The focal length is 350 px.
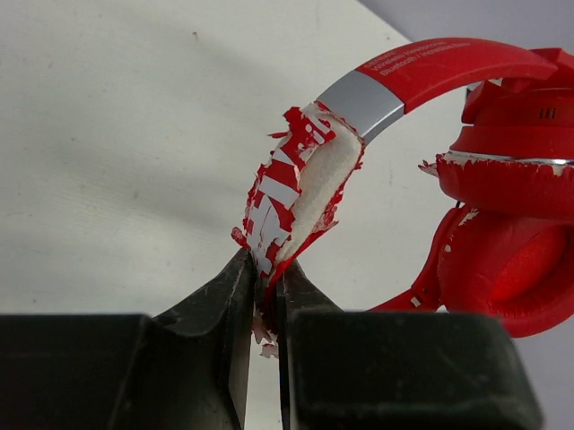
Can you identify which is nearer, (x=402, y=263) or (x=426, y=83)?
(x=426, y=83)

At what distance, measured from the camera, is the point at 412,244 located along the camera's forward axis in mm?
525

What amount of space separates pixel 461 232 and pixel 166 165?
266 millimetres

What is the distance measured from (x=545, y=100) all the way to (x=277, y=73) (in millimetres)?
317

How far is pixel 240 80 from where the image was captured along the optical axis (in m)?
0.386

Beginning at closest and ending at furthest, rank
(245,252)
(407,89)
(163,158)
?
(407,89), (245,252), (163,158)

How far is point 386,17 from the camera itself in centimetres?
51.1

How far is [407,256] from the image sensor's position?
1.701 ft

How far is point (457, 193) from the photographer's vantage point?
169 millimetres

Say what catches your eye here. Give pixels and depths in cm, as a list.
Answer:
- headband (296, 192): 10.5 cm
- ear cups (511, 225): 16.4 cm

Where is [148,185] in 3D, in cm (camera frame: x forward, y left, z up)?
(33.1, 12.4, 3.1)

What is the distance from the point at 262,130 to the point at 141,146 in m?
0.134

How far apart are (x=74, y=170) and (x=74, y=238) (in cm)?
5.8

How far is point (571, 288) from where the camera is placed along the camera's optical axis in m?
0.182

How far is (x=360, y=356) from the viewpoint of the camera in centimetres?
3.2

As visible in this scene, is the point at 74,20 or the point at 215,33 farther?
the point at 215,33

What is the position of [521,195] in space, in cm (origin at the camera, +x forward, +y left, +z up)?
(14.9, -10.3, 1.0)

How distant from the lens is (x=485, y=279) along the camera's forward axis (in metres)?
0.176
